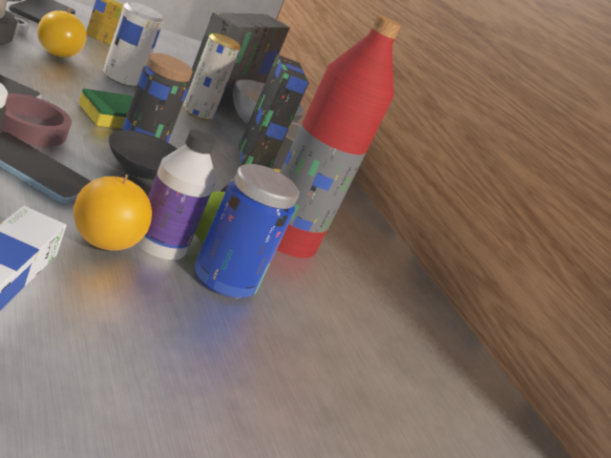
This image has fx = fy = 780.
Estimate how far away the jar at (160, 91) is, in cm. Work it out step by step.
Real span ~ 11.0 cm
Edges: (146, 132), (172, 57)
Span in the image = sqrt((172 - 146)**2 + (132 - 57)**2) = 79 px
Depth = focal length * real span / span in the image = 780 * 11.0 / 79 = 108.6 cm
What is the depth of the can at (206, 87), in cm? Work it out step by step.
Real span ~ 13.8 cm
Edges: (196, 116), (227, 36)
Span in the image = sqrt((227 - 196)**2 + (116 - 36)**2) = 86 px
Depth = focal length * real span / span in the image = 780 * 13.8 / 86 = 125.2 cm
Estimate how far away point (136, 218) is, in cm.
80.6
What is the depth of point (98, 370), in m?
0.669
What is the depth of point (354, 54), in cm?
91.7
